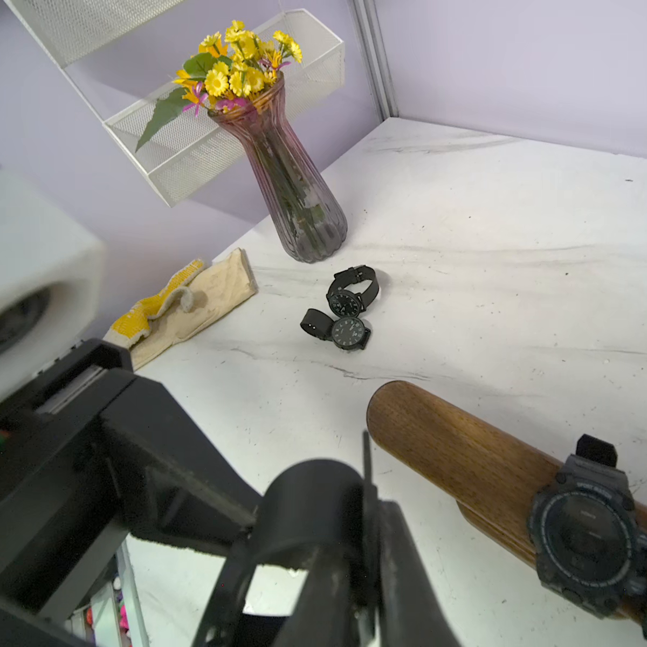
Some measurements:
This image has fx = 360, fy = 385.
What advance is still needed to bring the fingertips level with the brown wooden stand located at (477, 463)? In the pointing direction, the distance still to close between the jaws and the brown wooden stand located at (477, 463) is 10.0 centimetres.
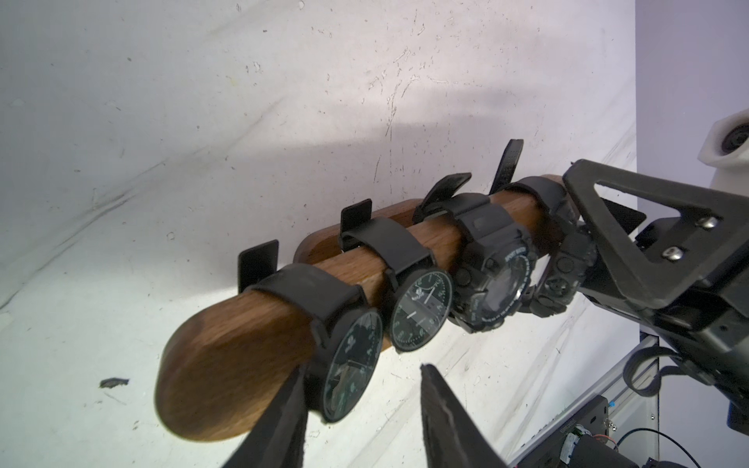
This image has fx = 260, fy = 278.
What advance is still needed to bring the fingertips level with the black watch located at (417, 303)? In the pointing direction, the distance still to close between the jaws and the black watch located at (417, 303) is 2.9 centimetres.
